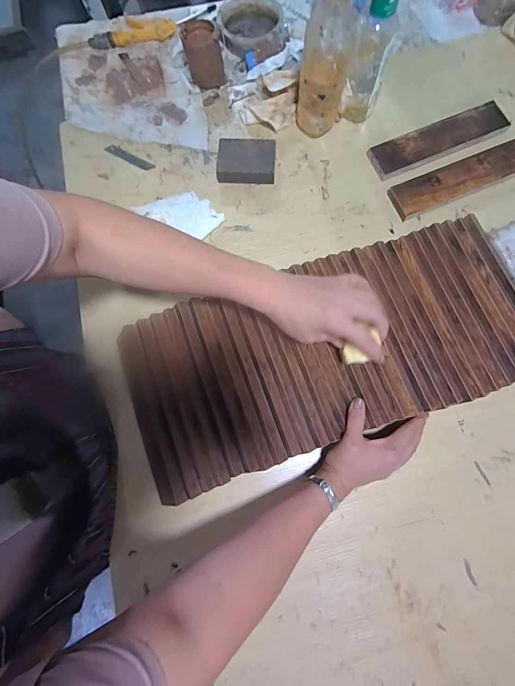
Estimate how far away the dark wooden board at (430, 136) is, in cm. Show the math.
Edges: (373, 165), (504, 113)
Physical size ~ 25.3 cm
Size in pixels = sqrt((504 - 373)**2 + (165 - 113)**2) = 141 px
Focal length ~ 290 px
Depth = focal length * physical size / size in pixels = 290 * 25.3 / 141 = 52.0 cm
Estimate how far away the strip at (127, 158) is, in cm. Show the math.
Edges: (107, 146), (152, 169)
Physical size ~ 9.1 cm
Size in pixels = sqrt((152 - 107)**2 + (169 - 146)**2) = 51 px
Depth = focal length * physical size / size in pixels = 290 * 9.1 / 51 = 51.7 cm
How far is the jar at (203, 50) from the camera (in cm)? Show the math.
Edges: (194, 19), (213, 89)
Physical size ~ 13.5 cm
Size in pixels = sqrt((213 - 194)**2 + (89 - 19)**2) = 73 px
Depth = focal length * physical size / size in pixels = 290 * 13.5 / 73 = 53.6 cm
